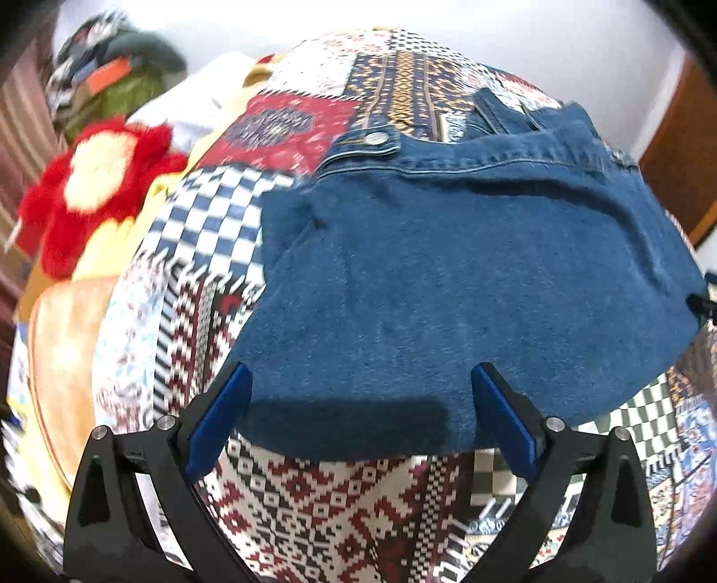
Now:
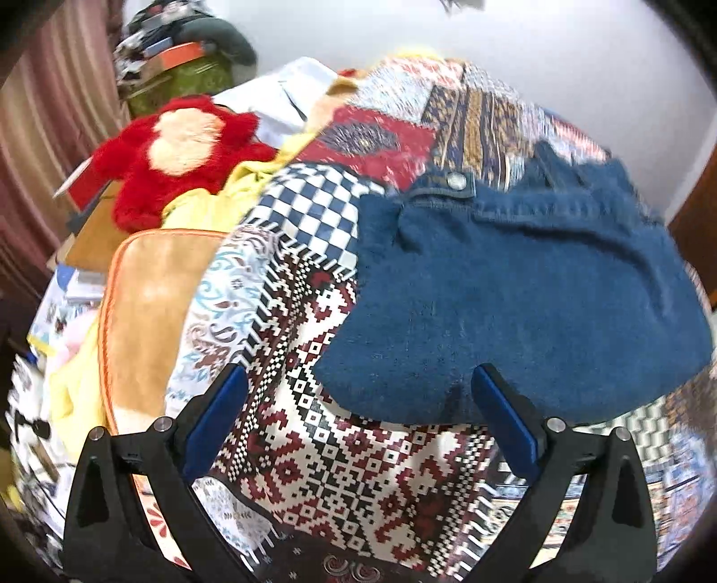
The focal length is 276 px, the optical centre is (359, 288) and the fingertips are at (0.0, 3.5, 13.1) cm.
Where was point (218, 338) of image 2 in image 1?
[125, 397]
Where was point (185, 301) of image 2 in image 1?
[89, 362]
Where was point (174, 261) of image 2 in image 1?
[76, 319]
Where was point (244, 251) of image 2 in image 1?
[134, 294]
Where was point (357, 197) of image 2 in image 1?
[258, 196]
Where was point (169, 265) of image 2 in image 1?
[73, 324]
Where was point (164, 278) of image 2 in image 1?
[70, 340]
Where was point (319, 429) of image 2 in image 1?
[254, 477]
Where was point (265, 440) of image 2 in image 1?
[207, 490]
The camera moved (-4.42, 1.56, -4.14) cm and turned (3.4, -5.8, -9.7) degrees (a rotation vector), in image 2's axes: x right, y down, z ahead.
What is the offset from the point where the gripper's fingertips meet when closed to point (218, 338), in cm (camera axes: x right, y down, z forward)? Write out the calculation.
Match in image 1: (125, 397)
Lens distortion: too large to triangulate
Depth by eye ≈ 15.6 cm
Right of the camera ≈ -8.9 cm
Down from the camera ≈ 3.2 cm
Offset = (right, down, depth) − fingertips = (-8.9, 3.2, 15.6) − (0.0, 3.5, 13.1) = (-8.9, -0.3, 2.5) cm
Between the fingers? no
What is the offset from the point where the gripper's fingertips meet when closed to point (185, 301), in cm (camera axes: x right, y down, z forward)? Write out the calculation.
Match in image 1: (89, 362)
Lens distortion: too large to triangulate
Depth by eye ≈ 15.6 cm
Right of the camera ≈ -11.5 cm
Down from the camera ≈ 0.9 cm
Offset = (right, down, depth) − fingertips = (-11.5, 0.9, 15.6) − (0.0, 3.5, 13.1) = (-11.5, -2.6, 2.5) cm
Between the fingers? no
